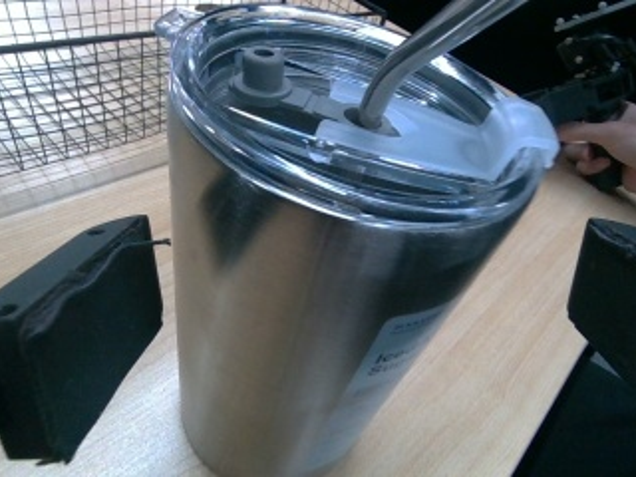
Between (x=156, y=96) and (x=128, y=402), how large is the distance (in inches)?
10.19

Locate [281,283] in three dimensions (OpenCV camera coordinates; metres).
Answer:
(-0.008, 0.010, 0.094)

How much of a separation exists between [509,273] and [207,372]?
9.24 inches

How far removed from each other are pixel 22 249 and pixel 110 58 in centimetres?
22.4

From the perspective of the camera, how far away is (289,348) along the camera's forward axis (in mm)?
109

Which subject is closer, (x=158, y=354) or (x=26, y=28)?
(x=158, y=354)

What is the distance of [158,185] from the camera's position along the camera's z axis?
0.293m

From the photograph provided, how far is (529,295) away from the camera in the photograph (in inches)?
11.27

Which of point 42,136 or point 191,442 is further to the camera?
point 42,136

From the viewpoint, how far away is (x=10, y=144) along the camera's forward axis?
0.292 metres

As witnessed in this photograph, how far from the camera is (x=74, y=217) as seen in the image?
0.860 feet

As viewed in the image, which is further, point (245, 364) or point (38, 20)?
point (38, 20)

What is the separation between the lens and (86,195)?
0.275 metres

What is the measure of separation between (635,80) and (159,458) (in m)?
0.491

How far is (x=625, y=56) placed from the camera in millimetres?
368

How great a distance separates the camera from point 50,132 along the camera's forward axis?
0.308 meters

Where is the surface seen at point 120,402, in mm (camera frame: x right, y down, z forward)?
(-88, 73, 195)
